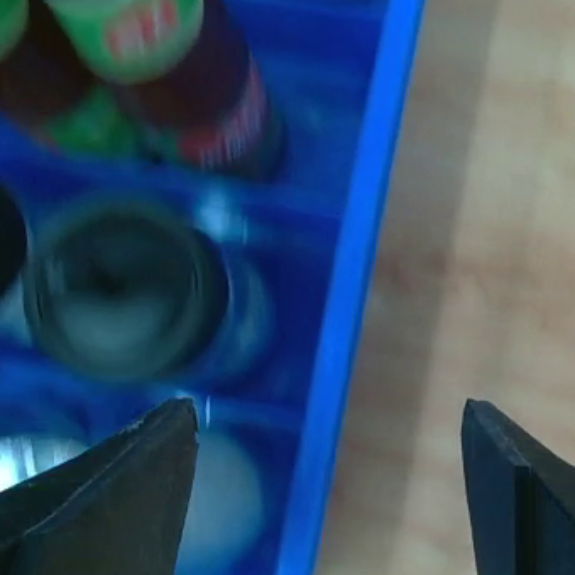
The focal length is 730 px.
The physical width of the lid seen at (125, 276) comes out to 6 centimetres.
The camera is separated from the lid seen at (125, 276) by 22 centimetres.
